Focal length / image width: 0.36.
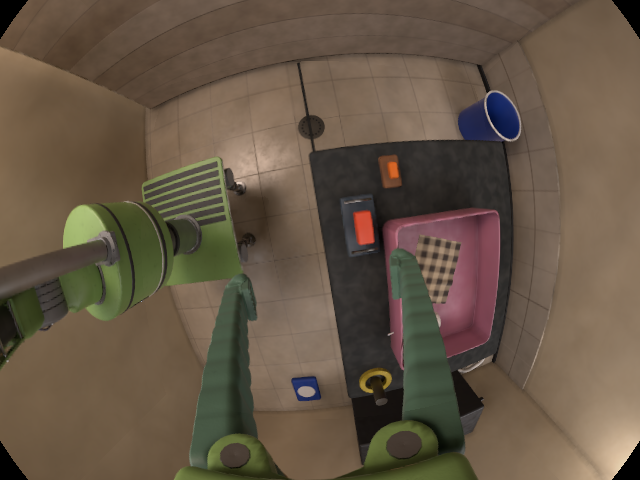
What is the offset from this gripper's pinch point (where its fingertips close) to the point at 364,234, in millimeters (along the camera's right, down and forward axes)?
(119, -56, 378)

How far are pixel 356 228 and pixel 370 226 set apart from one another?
0.039 m

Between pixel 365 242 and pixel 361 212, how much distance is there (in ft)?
0.270

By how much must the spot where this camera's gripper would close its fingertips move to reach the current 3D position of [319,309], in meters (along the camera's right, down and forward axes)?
(-0.005, 0.463, 1.370)

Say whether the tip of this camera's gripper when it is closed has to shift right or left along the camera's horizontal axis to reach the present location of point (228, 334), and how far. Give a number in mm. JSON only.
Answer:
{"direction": "left", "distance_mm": 55}

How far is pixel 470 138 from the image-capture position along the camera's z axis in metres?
1.311

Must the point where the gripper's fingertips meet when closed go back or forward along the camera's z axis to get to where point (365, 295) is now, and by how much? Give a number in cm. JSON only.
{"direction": "forward", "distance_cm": 50.6}

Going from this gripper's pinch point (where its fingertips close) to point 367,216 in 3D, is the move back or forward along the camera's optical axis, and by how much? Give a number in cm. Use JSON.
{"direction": "forward", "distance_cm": 37.0}

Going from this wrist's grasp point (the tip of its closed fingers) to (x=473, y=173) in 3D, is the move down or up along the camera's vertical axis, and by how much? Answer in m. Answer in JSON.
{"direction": "up", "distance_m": 0.280}

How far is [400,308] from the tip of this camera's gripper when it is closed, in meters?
0.468

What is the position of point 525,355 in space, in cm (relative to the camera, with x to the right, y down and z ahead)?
(184.8, 103.9, 125.8)

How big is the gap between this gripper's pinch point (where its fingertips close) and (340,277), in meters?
0.505

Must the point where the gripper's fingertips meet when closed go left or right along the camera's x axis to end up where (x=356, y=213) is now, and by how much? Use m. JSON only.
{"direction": "right", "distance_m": 0.096}

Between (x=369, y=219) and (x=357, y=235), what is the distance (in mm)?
55

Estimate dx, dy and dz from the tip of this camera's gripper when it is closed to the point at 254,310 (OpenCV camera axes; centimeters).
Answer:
(-6.0, 2.3, -3.6)

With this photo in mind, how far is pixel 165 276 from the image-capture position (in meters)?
0.624

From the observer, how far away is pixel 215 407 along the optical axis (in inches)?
2.43

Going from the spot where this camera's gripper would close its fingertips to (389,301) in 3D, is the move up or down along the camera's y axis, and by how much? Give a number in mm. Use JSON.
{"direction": "down", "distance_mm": 167}

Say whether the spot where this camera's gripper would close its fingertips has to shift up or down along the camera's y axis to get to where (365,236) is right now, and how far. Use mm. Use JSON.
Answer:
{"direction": "up", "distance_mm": 51}

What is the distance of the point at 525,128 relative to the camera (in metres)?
1.058
